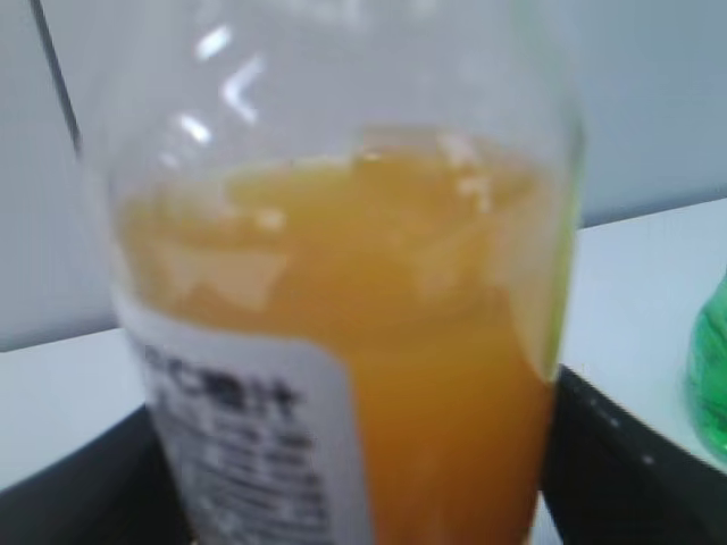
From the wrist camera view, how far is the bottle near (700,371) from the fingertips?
9.4 centimeters
